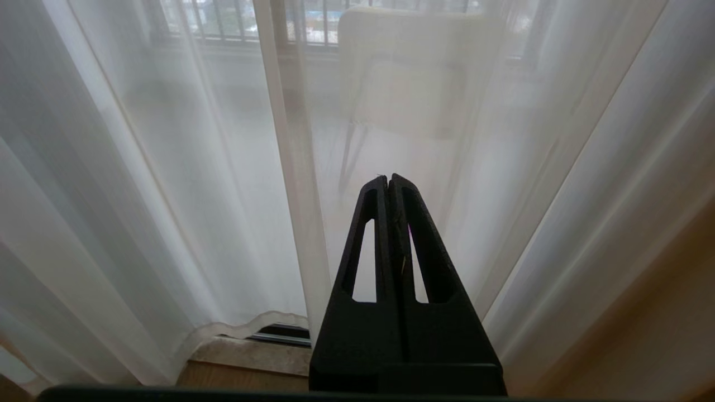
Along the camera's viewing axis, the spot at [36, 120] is 551 mm out.
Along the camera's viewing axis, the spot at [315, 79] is 497 mm out.
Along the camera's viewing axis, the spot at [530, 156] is 544 mm out.
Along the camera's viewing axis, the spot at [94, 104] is 574 mm out.
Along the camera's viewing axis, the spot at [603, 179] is 506 mm out.
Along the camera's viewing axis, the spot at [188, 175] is 684 mm out.
